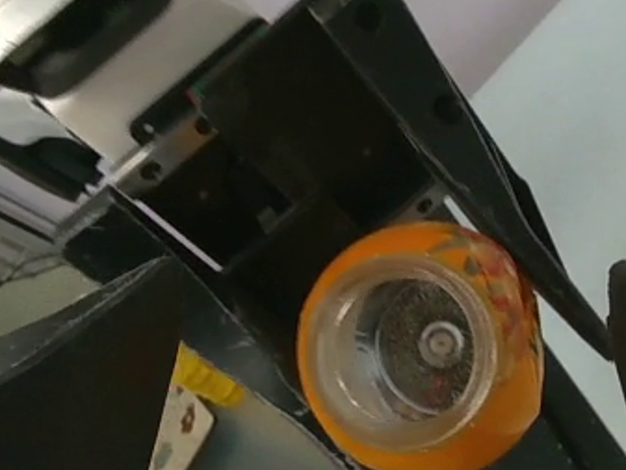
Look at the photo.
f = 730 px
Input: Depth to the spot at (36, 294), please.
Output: ~89.3 cm.
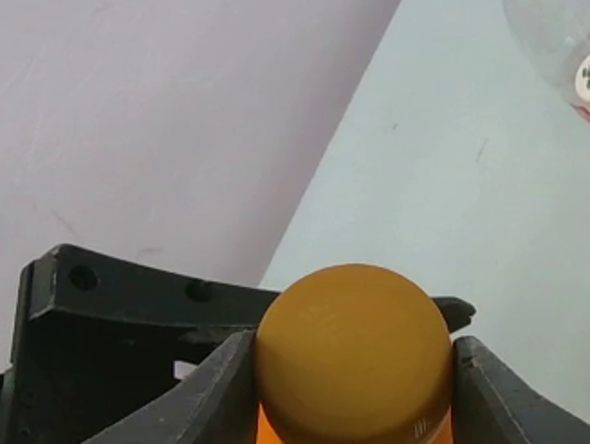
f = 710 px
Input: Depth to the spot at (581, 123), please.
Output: ~56.6 cm.
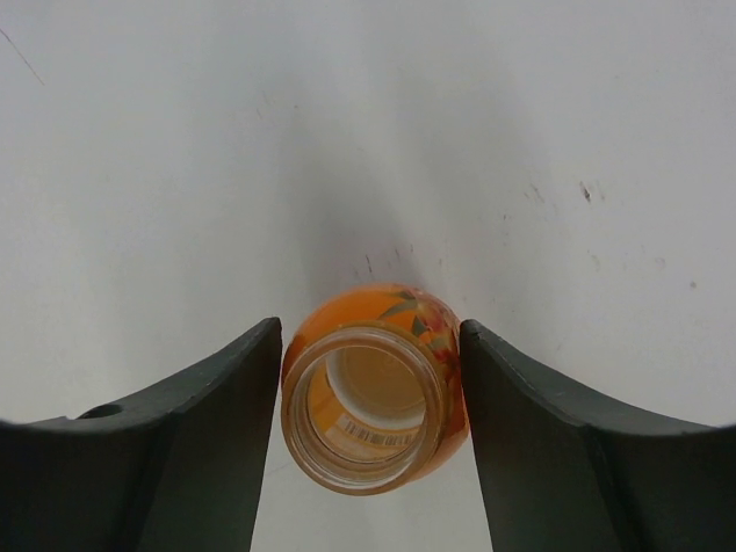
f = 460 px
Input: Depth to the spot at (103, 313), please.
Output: ~23.2 cm.
